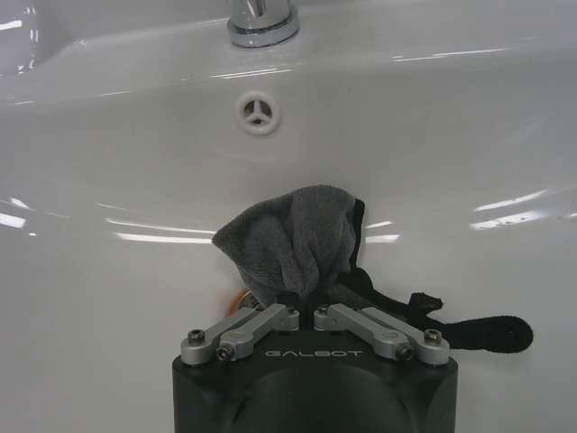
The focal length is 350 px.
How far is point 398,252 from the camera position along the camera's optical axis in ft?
0.725

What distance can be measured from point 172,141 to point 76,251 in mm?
125

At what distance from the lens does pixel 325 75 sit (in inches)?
7.94

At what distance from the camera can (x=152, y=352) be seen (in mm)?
232

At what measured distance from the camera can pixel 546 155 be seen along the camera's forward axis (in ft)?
0.613

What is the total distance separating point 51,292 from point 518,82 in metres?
0.342

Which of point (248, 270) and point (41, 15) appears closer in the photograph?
point (248, 270)

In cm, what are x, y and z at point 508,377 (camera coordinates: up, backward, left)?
(-8.3, -17.8, -11.7)

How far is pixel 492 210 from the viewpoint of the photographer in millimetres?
201

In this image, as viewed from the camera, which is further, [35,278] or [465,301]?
[35,278]

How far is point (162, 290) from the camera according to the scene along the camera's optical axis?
9.88 inches

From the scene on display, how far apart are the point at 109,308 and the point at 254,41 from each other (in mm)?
211

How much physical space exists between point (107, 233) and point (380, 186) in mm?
203

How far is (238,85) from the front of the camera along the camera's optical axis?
8.29 inches

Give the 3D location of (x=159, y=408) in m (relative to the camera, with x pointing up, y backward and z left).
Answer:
(-0.118, -0.214, 0.077)

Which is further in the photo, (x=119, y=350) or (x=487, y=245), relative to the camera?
(x=119, y=350)

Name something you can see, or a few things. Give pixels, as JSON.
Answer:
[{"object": "bunched towel", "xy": [293, 238]}]

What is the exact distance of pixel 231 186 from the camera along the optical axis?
9.60 inches
